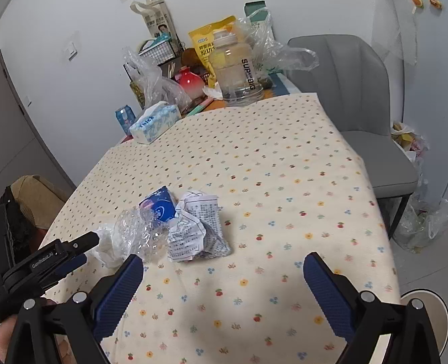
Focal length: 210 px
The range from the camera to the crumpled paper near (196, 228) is 18.6 cm.
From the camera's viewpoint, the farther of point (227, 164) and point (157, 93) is point (157, 93).
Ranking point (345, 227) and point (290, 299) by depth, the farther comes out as point (345, 227).
